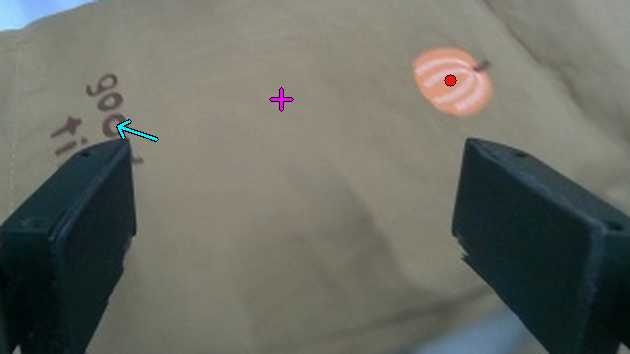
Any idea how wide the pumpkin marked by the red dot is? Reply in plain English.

About 0.028 m.

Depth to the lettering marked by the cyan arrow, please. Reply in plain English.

It's about 0.163 m away.

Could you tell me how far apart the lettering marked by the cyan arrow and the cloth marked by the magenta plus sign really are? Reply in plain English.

Looks like 0.059 m.

